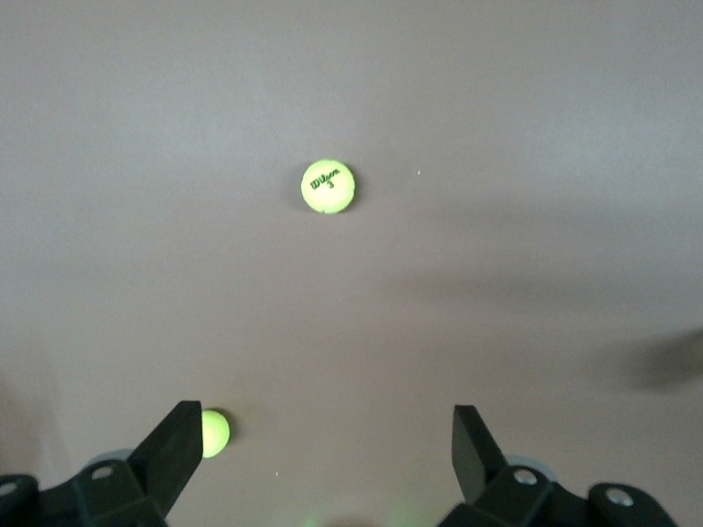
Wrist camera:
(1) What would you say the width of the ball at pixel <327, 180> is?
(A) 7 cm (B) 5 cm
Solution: A
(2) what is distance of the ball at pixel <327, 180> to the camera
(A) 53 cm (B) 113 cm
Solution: A
